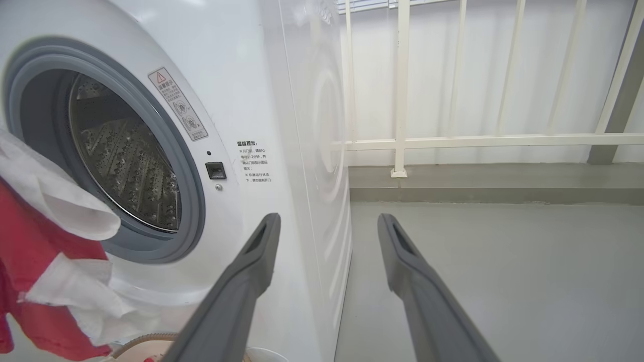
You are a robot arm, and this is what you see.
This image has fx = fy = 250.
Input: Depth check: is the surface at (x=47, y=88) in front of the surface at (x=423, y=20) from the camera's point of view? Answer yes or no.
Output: yes
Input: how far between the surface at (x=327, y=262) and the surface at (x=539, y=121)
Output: 1.072 meters
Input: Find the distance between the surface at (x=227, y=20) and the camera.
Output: 0.198 meters
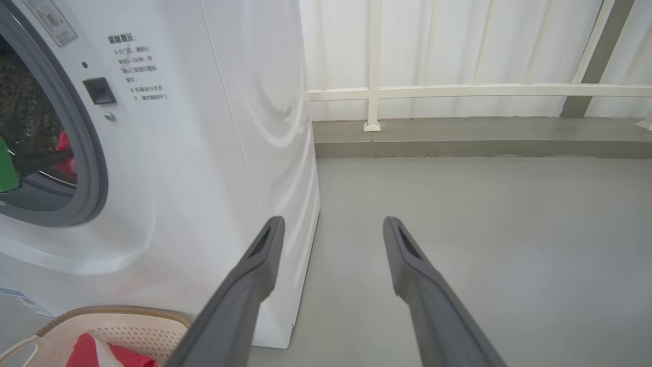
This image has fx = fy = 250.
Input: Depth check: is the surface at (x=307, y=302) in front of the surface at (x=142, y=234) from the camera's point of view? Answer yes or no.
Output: no
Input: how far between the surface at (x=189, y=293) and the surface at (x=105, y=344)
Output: 0.216 meters
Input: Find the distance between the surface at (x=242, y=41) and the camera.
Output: 0.238 meters
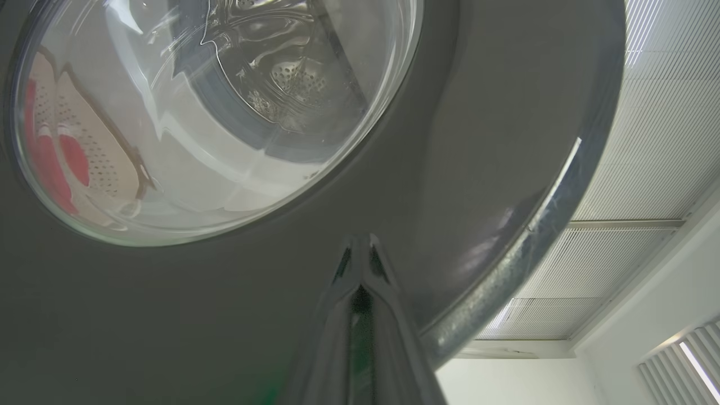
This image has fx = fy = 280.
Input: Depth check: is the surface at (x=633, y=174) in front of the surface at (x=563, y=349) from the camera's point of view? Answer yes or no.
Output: yes
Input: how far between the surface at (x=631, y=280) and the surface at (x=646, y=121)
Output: 1.393 meters
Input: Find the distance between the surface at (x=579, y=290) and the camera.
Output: 2.094 meters
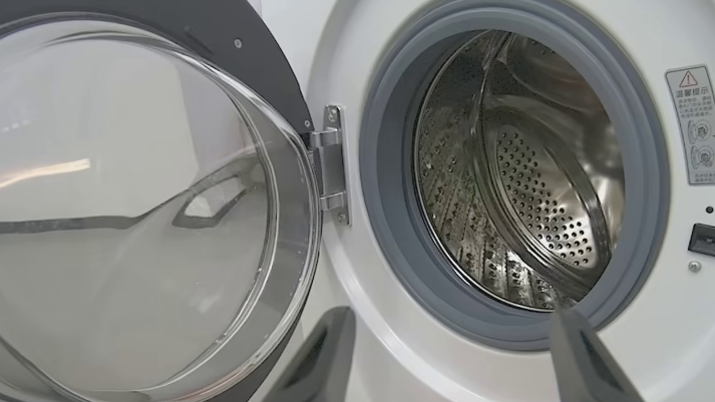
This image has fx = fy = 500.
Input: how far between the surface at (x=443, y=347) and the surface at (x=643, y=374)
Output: 0.219 meters
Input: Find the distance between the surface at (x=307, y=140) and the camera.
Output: 0.546 meters
